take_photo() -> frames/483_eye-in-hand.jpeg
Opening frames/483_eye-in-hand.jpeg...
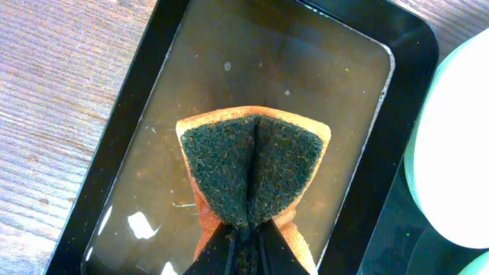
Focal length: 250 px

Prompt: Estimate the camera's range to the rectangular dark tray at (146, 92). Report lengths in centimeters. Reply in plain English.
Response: In camera coordinates, the rectangular dark tray at (146, 92) has a depth of 17.3 cm.

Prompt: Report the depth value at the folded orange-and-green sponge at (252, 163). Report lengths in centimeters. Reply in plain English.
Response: The z-distance from the camera to the folded orange-and-green sponge at (252, 163) is 8.8 cm.

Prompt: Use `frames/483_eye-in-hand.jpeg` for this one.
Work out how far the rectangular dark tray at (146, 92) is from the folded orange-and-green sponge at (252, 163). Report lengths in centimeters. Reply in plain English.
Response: The distance from the rectangular dark tray at (146, 92) to the folded orange-and-green sponge at (252, 163) is 11.9 cm.

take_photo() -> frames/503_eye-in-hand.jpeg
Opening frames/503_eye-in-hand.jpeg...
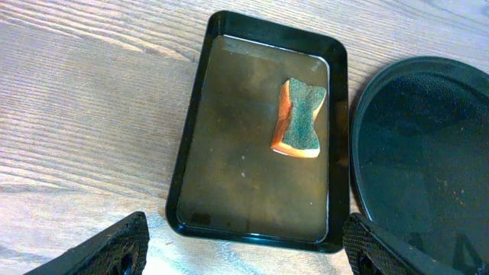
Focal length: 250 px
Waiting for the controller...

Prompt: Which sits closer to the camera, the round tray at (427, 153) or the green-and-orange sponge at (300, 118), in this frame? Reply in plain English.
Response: Between the round tray at (427, 153) and the green-and-orange sponge at (300, 118), the lens is nearest to the green-and-orange sponge.

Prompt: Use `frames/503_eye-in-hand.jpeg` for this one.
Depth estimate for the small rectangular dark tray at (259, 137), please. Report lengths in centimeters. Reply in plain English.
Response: The scene depth at the small rectangular dark tray at (259, 137) is 30.9 cm.

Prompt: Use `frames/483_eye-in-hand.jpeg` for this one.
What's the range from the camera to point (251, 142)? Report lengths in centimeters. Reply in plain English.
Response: Relative to the camera, point (251, 142) sits at a depth of 8.8 cm.

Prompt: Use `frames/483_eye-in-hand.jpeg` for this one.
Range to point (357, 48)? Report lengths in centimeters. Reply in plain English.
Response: The image puts point (357, 48) at a depth of 20.3 cm.

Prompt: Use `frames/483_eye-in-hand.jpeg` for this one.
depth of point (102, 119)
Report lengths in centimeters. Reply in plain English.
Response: Point (102, 119) has a depth from the camera of 17.8 cm.

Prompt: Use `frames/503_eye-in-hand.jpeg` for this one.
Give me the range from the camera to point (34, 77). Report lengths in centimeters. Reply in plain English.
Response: The distance from the camera to point (34, 77) comes out to 27.9 cm.

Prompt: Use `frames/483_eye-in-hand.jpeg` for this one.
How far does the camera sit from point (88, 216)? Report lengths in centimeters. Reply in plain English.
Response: The image puts point (88, 216) at a depth of 16.4 cm.

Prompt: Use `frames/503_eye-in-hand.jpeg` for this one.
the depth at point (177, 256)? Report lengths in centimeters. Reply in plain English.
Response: From where the picture was taken, point (177, 256) is about 25.4 cm away.

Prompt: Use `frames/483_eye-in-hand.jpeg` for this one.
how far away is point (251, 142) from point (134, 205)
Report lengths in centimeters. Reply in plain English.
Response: Between point (134, 205) and point (251, 142), the distance is 13.5 cm.

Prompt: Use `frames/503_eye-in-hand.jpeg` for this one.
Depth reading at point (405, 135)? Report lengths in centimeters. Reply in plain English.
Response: From where the picture was taken, point (405, 135) is about 35.2 cm away.

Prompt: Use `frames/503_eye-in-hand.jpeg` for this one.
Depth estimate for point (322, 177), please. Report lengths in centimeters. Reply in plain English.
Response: From the lens, point (322, 177) is about 31.1 cm away.

